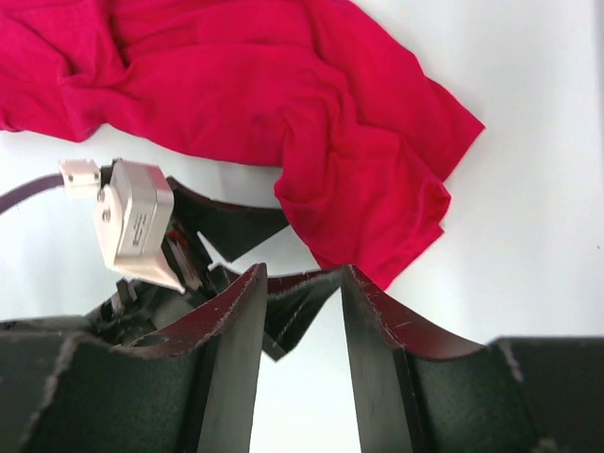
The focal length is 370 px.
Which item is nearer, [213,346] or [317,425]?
[213,346]

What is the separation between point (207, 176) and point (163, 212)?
18.7cm

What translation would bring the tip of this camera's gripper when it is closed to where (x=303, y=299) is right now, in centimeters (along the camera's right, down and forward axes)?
(-0.1, 3.5, 12.1)

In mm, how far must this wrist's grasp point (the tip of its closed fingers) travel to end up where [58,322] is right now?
147

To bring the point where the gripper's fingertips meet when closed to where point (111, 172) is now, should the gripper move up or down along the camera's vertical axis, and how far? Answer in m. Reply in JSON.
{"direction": "up", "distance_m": 0.049}

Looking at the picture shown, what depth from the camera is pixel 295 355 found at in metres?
0.38

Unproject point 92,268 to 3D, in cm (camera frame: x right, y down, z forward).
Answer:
(-25.8, 4.8, 44.3)

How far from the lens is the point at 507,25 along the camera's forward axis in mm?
277

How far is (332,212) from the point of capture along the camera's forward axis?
0.32m

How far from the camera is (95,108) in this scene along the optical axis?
1.239 feet

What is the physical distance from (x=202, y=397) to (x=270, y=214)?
278 mm

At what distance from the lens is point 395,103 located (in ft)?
1.00

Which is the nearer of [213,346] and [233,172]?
[213,346]

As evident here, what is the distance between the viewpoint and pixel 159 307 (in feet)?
0.79

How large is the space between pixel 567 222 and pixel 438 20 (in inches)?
7.42

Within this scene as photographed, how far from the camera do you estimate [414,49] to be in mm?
299

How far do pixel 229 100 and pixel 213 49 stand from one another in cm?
4.8

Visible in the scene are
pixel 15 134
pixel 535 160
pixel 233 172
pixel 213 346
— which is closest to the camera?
pixel 213 346

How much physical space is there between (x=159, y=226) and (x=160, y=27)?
252 mm

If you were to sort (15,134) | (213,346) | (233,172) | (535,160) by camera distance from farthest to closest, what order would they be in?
(15,134) → (233,172) → (535,160) → (213,346)

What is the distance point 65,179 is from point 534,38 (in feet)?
1.09

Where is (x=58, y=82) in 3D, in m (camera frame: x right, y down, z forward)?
(-0.258, -0.153, 0.380)

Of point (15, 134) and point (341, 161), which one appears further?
point (15, 134)

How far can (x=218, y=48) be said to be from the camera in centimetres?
33.2

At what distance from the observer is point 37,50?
0.39 meters

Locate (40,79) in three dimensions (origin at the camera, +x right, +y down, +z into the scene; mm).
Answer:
(-289, -162, 396)

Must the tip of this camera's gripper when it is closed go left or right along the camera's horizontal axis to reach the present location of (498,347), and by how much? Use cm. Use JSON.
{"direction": "right", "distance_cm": 1.9}
